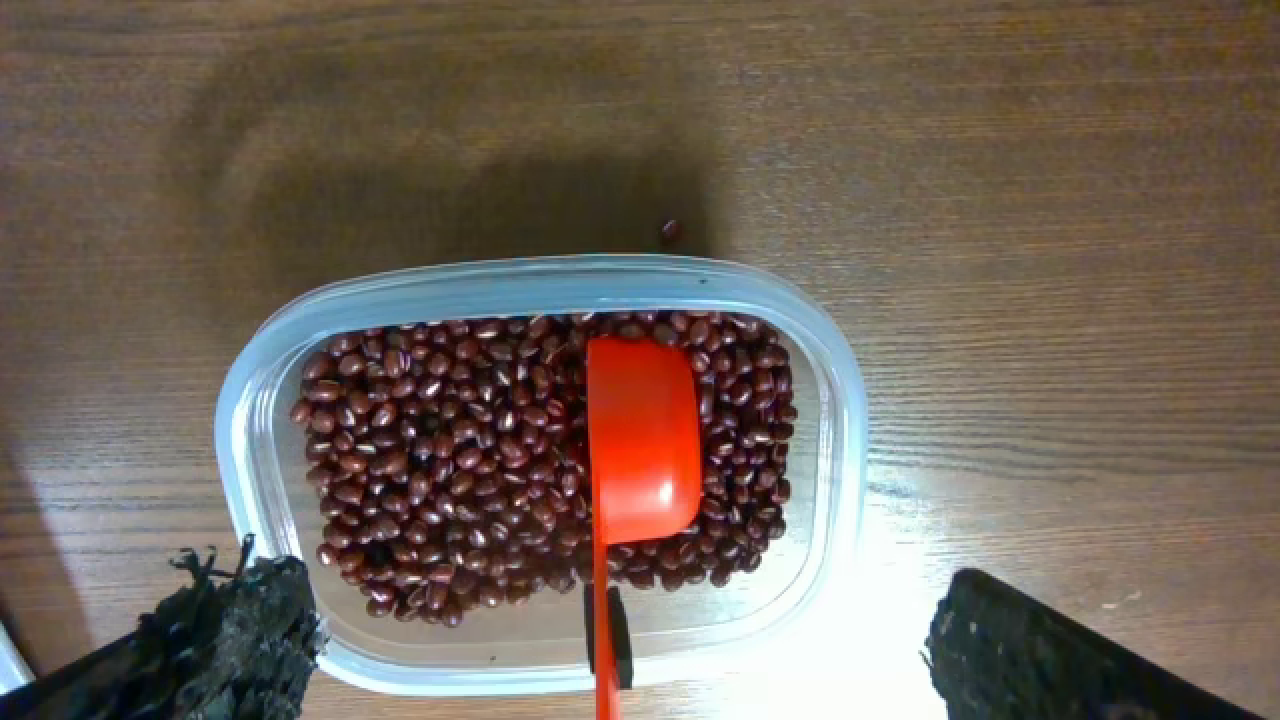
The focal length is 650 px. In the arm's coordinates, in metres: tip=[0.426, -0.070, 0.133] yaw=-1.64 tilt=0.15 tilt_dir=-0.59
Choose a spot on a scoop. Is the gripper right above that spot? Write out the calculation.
Scoop: pixel (643, 403)
Going straight down, the gripper lands at: (612, 404)
Error right in the image ≈ 0.008 m
Error up in the image ≈ 0.000 m
Image right, in the arm's axes = (cos(yaw), sin(yaw)) = (cos(-1.64), sin(-1.64)) = (-0.069, -0.998)
Image up, in the arm's axes = (-sin(yaw), cos(yaw)) = (0.998, -0.069)
Move = error right · image right + error up · image up = 0.008 · (-0.069, -0.998) + 0.000 · (0.998, -0.069) = (-0.001, -0.008) m
Target = tip + move = (0.426, -0.070) + (-0.001, -0.008) = (0.425, -0.078) m
Distance to move = √((-0.001)² + (-0.008)²) = 0.008 m
Lined up (within 0.02 m)? 0.008 < 0.02, so yes
